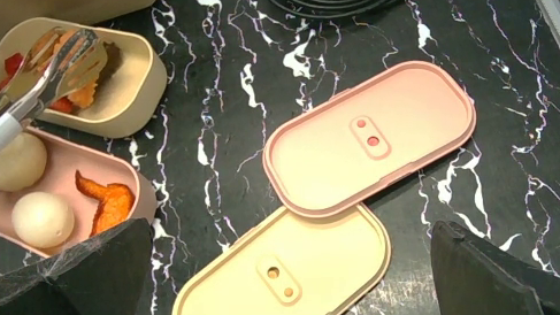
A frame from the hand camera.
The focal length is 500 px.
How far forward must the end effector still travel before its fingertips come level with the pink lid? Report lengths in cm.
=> 23.3
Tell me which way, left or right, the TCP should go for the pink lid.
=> right
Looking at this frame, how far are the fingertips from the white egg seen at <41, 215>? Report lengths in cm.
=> 36.1
